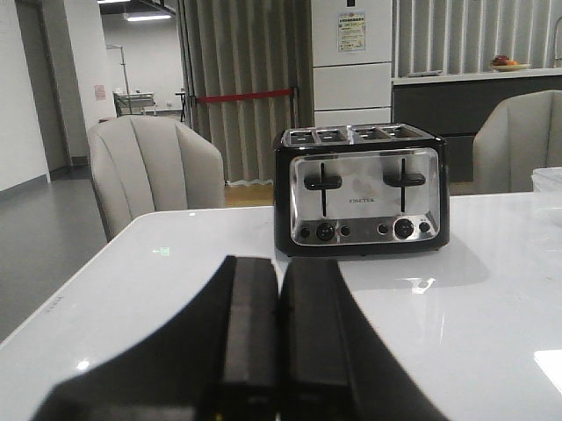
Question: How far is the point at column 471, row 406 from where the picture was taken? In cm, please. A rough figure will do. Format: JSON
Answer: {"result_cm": 36}

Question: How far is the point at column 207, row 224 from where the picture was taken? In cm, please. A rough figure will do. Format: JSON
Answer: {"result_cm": 85}

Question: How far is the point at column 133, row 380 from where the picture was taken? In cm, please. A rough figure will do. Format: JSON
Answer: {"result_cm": 7}

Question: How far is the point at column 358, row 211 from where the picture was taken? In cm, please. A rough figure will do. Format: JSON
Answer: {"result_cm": 64}

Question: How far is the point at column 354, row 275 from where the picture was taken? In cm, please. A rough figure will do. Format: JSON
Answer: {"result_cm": 60}

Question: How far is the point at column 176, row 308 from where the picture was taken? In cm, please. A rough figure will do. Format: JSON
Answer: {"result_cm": 54}

